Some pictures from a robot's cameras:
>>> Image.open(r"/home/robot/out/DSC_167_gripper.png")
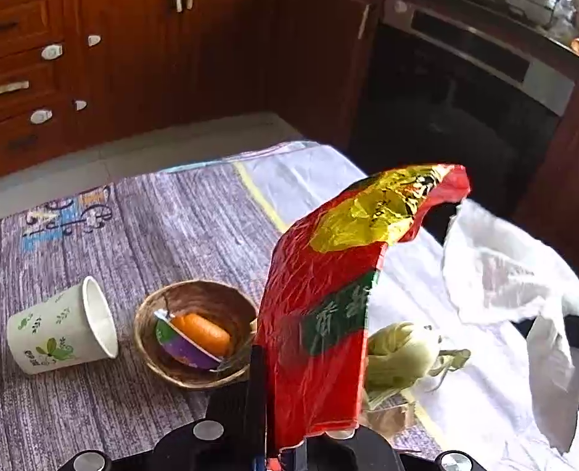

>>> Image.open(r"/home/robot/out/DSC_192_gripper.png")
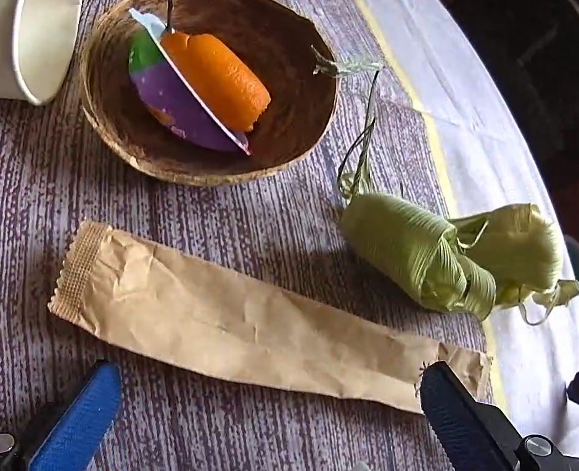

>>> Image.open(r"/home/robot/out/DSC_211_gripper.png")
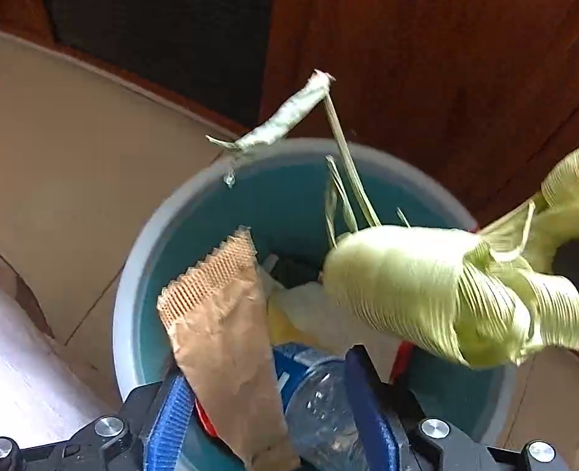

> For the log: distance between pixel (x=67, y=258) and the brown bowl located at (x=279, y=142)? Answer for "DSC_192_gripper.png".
Roughly 91 mm.
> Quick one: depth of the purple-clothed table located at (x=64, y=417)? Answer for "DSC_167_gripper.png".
Roughly 238 mm from the viewpoint.
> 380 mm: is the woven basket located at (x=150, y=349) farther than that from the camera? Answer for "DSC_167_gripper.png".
no
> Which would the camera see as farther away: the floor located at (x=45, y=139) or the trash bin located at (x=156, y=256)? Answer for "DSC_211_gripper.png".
Probably the floor.
